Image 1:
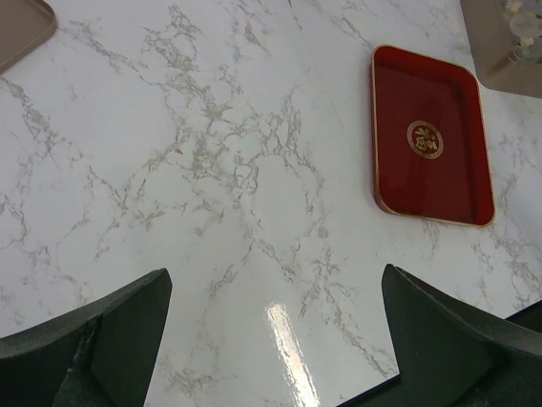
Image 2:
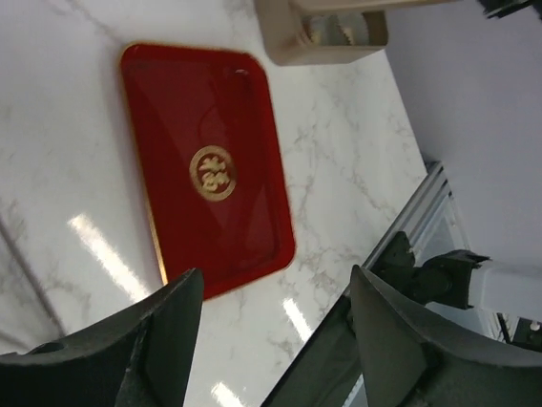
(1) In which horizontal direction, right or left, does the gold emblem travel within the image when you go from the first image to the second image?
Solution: Left
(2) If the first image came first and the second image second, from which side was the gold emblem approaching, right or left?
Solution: Right
